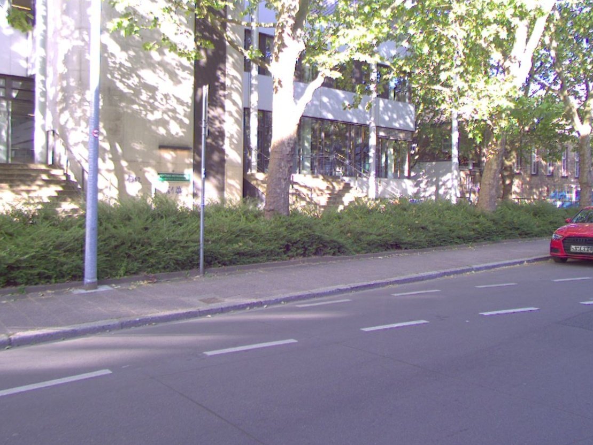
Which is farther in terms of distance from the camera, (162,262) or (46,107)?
(46,107)

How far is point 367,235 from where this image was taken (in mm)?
12752

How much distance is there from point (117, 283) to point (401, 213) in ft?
29.7

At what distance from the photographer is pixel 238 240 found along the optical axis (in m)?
10.3

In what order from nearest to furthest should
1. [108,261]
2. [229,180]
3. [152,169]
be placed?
[108,261]
[152,169]
[229,180]

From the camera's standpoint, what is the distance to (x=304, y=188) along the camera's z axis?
69.4 ft

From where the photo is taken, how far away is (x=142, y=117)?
55.7 ft

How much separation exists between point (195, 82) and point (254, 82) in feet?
11.6

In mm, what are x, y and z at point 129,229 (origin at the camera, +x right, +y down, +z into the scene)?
(-2956, 108, 9293)

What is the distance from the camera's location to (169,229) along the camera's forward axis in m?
9.76

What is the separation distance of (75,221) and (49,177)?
7077 mm

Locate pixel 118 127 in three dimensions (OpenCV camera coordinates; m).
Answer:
(-5.62, -2.90, 16.46)

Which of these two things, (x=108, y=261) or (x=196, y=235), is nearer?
(x=108, y=261)

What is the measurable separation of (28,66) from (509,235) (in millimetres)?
17569

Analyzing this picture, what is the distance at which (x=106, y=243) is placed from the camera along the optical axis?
8885 mm

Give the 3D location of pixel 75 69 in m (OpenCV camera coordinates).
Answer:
(-6.88, -4.58, 16.05)

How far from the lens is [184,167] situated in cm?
1814

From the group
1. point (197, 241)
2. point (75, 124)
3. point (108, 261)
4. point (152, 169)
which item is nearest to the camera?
point (108, 261)

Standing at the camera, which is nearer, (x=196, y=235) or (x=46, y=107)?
(x=196, y=235)

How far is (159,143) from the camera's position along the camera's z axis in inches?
686

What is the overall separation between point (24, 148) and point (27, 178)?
24.7ft

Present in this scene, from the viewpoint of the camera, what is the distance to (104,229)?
929 centimetres

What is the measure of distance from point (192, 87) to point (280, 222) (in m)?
8.96
